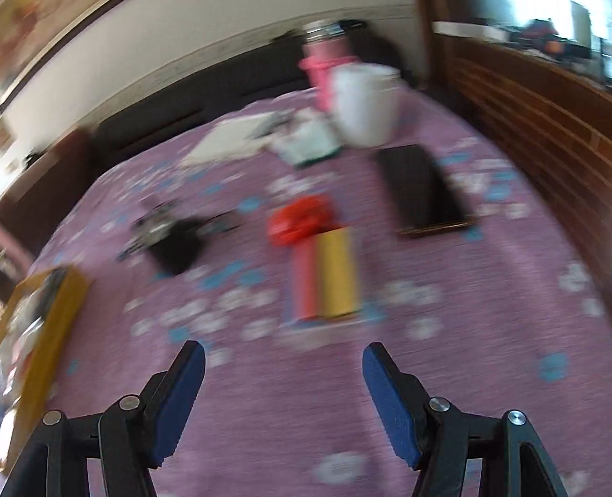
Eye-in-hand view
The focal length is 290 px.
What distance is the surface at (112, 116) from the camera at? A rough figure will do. Roughly 138 cm.
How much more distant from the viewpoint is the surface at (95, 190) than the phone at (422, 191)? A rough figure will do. The surface at (95, 190) is 35 cm farther back.
